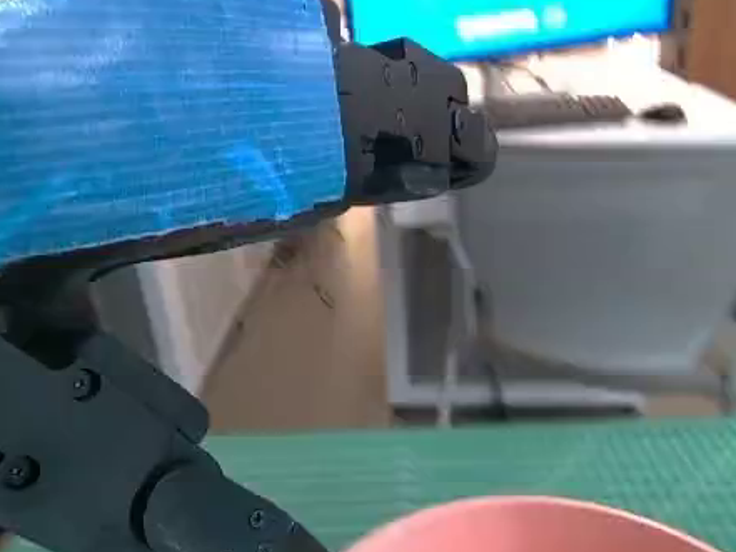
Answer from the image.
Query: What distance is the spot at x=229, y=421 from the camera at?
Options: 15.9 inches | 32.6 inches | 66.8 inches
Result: 66.8 inches
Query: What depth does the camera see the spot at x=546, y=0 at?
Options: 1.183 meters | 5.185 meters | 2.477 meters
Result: 1.183 meters
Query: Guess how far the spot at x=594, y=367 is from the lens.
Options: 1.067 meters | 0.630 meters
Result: 1.067 meters
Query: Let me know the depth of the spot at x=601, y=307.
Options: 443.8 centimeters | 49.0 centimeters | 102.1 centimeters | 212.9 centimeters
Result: 102.1 centimeters
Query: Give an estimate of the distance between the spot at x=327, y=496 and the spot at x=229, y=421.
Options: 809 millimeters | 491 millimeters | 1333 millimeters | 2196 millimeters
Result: 1333 millimeters
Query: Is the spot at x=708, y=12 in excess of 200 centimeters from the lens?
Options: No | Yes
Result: Yes
